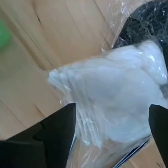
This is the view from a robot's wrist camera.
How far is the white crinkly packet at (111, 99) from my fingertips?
Approx. 0.8cm.
